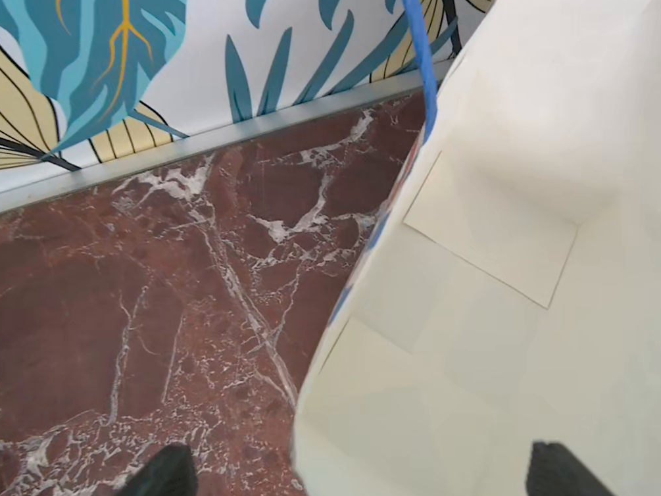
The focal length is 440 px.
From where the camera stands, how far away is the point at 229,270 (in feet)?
1.38

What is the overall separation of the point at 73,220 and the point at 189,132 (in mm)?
136

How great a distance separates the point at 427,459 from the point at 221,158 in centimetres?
32.2

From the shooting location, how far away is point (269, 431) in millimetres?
382

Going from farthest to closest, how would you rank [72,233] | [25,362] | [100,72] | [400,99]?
[400,99] → [72,233] → [25,362] → [100,72]

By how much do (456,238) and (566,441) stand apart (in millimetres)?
178

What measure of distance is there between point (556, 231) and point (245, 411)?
0.32 meters

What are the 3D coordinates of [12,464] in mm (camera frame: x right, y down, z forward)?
(-249, 157, 380)

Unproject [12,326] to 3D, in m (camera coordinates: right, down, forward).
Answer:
(-0.274, 0.062, 0.411)

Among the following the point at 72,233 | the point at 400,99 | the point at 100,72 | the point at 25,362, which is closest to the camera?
the point at 100,72

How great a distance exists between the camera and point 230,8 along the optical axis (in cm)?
35.9

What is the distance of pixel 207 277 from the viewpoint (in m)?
0.42

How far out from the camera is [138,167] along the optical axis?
462 mm

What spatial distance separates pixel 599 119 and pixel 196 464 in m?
0.39

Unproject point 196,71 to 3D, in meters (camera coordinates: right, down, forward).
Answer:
(-0.122, -0.153, 0.408)

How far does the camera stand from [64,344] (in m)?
0.41

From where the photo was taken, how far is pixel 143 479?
0.09m

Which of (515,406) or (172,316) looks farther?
(172,316)

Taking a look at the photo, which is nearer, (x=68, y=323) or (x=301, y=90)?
(x=68, y=323)

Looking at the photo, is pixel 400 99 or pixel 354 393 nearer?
pixel 354 393

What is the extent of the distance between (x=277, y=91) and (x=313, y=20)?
8.9cm

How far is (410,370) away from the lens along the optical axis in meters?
0.39

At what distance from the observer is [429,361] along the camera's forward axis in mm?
393
